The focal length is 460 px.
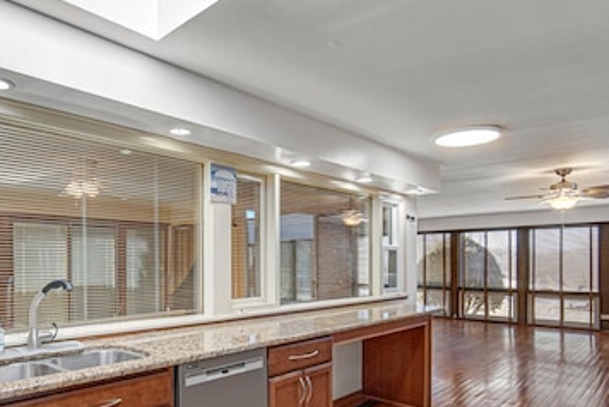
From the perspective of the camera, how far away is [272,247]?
3.76 metres

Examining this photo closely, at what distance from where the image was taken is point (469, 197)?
27.0 feet

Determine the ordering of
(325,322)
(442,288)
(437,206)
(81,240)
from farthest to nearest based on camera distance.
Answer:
(442,288) → (437,206) → (325,322) → (81,240)

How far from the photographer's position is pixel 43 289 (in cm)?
208

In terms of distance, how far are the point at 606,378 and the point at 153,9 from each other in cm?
624

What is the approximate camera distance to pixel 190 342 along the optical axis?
7.81 feet

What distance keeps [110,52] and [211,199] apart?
1294 millimetres

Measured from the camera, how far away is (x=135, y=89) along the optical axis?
89.5 inches

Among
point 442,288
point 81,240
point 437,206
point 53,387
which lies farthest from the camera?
point 442,288

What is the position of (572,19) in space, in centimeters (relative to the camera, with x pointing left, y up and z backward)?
(-112, 77, -242)

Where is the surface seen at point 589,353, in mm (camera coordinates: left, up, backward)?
(-4044, -2261, -7459)

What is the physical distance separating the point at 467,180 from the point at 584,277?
16.5 feet

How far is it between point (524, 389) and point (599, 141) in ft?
8.34

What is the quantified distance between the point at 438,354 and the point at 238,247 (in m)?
4.61

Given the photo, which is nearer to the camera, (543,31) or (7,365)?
(7,365)

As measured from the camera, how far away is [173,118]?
2.51 meters

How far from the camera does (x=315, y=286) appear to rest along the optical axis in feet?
14.3

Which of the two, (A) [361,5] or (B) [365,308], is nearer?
(A) [361,5]

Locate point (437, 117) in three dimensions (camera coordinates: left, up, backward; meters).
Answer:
(-0.91, 0.59, -3.73)

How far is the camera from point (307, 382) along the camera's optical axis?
2.77 m

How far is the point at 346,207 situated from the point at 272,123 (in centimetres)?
194

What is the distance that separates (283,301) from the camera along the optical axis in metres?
3.93

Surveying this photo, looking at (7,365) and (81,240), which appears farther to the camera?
(81,240)
